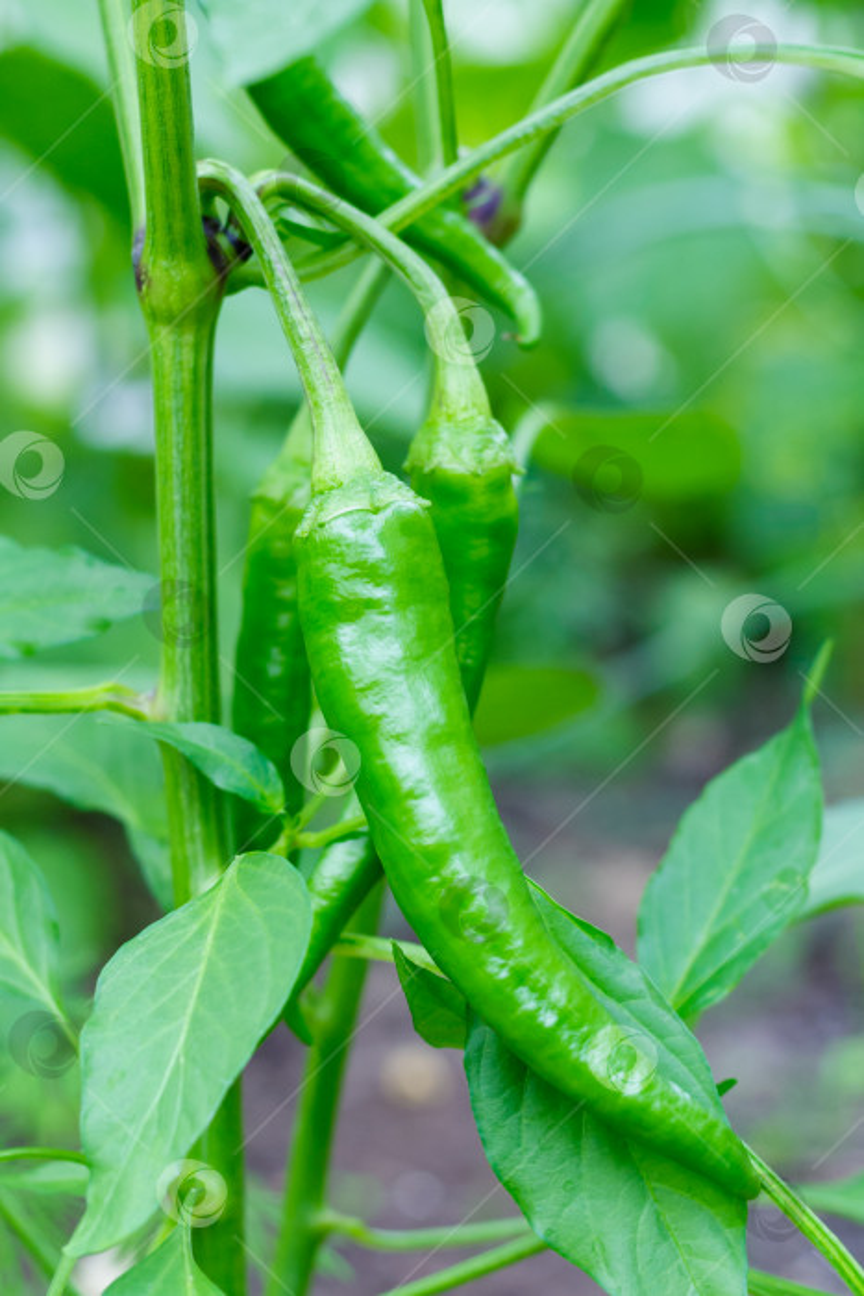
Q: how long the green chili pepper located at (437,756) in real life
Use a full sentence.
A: In the real world, the longest dimension of the green chili pepper located at (437,756) is about 14.9cm.
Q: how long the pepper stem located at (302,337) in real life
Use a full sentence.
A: In the real world, the longest dimension of the pepper stem located at (302,337) is about 4.5cm.
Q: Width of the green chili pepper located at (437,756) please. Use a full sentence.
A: The real-world width of the green chili pepper located at (437,756) is close to 1.6cm.
